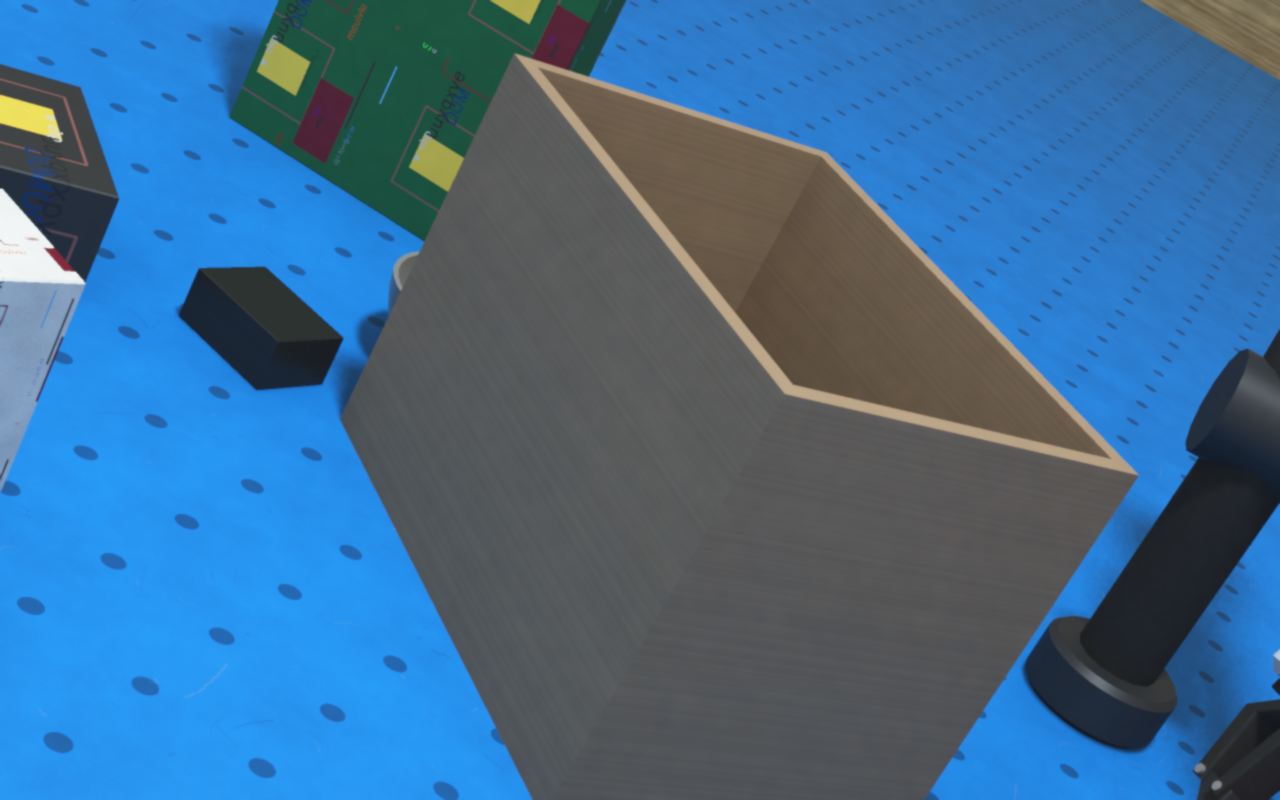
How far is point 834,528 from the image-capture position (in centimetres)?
86.5

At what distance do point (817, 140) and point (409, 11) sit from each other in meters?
0.783

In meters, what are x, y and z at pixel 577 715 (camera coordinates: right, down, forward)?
(-0.026, 0.132, 0.887)

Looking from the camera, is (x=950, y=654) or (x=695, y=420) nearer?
(x=695, y=420)

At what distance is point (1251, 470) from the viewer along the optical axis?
1.149m

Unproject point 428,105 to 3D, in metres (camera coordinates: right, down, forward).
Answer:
(-0.135, -0.188, 1.353)

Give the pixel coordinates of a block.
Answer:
(260, 327)

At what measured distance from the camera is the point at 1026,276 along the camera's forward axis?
6.515 feet

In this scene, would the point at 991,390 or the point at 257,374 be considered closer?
the point at 991,390

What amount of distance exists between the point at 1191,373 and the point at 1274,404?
2.772 feet

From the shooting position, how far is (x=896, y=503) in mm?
871

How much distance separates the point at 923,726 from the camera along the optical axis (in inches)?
37.94

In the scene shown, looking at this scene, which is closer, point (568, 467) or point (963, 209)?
point (568, 467)

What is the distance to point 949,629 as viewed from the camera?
0.932 metres

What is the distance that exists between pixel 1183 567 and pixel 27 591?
2.078 feet

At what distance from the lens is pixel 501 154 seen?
1.024 metres

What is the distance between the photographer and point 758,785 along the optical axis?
3.085 ft

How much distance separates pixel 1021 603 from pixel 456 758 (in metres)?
0.258
